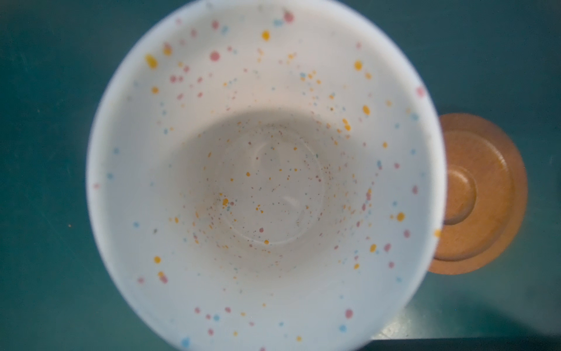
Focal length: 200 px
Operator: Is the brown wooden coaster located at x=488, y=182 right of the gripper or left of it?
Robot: right
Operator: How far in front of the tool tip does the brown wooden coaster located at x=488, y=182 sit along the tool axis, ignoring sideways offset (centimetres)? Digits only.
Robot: 6.9
